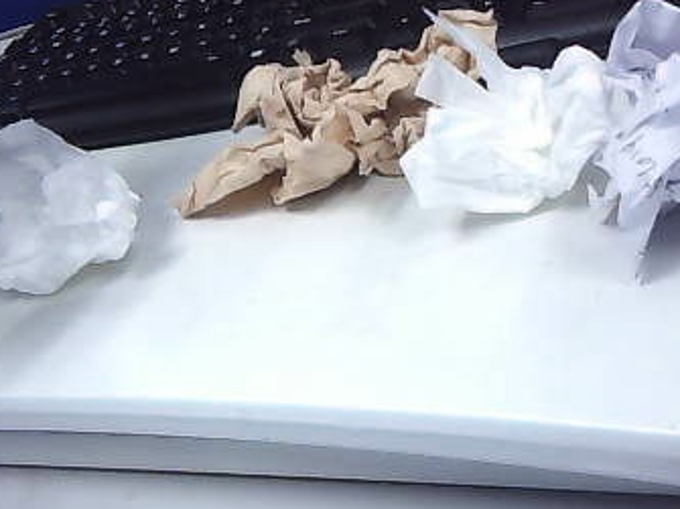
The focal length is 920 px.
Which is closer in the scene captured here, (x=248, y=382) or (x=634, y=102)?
(x=634, y=102)

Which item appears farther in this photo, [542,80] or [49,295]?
[49,295]

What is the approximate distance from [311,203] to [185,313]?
67 millimetres

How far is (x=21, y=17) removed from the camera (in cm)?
76.6

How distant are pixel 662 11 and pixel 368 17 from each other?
186 millimetres

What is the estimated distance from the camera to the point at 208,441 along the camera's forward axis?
0.966 feet

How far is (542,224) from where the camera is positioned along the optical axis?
28.8 centimetres

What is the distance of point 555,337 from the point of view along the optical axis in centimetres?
24.4

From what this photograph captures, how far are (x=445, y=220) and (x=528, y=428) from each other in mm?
102

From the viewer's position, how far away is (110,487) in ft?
1.097

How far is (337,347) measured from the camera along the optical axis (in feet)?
0.896

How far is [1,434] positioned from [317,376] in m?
0.145

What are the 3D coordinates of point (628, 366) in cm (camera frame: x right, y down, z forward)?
(7.1, 2.7, 22.7)

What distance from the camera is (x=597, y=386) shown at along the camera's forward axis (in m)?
0.225

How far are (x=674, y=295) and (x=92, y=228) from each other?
0.709ft

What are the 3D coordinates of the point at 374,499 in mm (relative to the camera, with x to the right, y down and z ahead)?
(11, 77, 287)

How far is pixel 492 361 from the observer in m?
0.245

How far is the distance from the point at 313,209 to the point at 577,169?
0.350ft

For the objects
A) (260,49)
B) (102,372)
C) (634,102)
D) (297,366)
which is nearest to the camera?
(634,102)

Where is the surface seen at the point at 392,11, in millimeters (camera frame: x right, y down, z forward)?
(23, -108, 418)

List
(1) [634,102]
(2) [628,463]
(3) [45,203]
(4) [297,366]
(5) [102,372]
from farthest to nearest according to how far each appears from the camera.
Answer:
1. (3) [45,203]
2. (5) [102,372]
3. (4) [297,366]
4. (1) [634,102]
5. (2) [628,463]

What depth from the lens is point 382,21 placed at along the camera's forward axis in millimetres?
414

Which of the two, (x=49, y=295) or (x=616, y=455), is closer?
(x=616, y=455)
